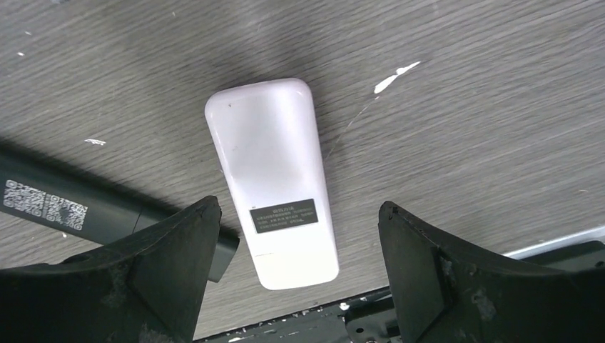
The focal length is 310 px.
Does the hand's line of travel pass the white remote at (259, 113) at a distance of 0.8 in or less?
no
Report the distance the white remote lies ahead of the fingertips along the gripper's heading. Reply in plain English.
1.4 in from the fingertips.
